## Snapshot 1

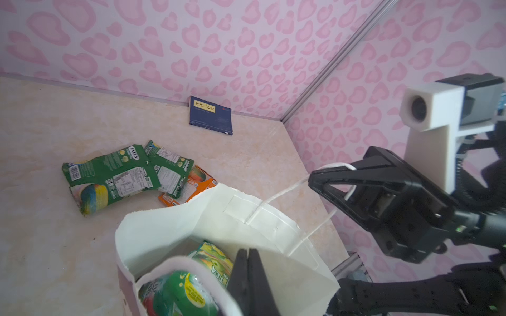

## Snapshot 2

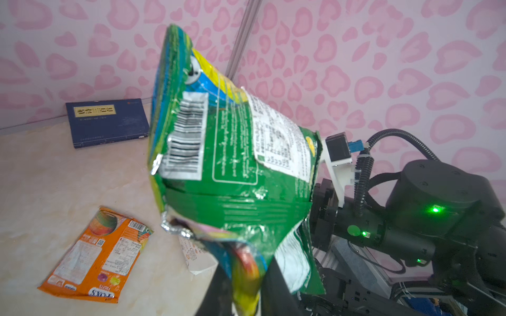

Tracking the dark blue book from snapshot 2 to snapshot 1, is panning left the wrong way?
yes
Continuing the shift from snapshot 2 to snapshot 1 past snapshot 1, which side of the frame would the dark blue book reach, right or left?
right
